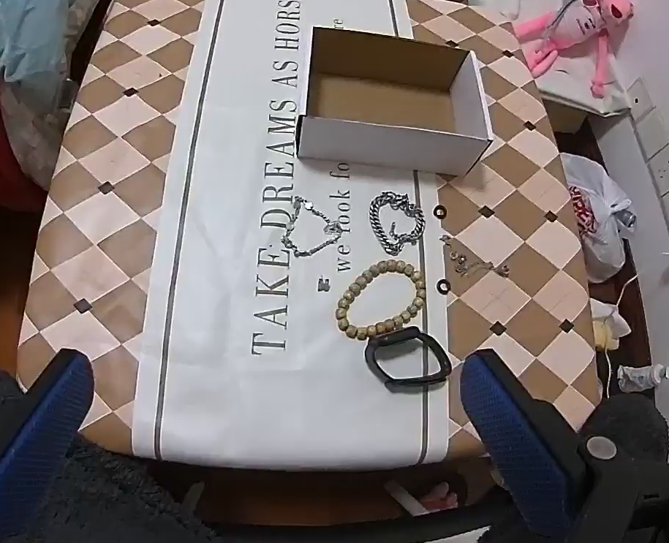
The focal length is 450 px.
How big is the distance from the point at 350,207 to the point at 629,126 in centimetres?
83.5

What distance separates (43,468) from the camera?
0.07m

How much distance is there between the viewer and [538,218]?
44.7 centimetres

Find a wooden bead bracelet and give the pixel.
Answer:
(377, 300)

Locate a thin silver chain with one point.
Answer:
[309, 230]

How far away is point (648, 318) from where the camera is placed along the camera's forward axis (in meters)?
0.83

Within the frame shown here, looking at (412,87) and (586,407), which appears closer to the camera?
(586,407)

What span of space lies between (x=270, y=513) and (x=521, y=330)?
1.810ft

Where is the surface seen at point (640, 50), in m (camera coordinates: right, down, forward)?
(0.708, -0.453, 0.739)

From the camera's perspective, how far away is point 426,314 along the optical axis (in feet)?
1.31

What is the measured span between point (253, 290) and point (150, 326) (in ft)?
0.31

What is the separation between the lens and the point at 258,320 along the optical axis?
0.38m

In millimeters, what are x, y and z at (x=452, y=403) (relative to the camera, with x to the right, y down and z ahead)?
(107, 118, 379)

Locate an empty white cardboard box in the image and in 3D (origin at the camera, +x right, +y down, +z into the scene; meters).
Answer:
[392, 99], at (0.067, -0.186, 0.463)

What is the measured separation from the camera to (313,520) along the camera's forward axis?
0.71 meters

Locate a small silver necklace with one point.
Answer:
(474, 263)

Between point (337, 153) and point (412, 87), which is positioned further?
point (412, 87)

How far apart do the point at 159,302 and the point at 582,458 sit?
13.94 inches

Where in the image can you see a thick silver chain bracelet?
(395, 223)

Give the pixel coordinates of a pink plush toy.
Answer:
[582,22]

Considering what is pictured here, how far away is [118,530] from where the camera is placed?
0.850ft

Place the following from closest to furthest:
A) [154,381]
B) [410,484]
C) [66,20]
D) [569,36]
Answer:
[154,381] < [66,20] < [410,484] < [569,36]

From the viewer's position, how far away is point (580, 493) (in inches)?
2.70
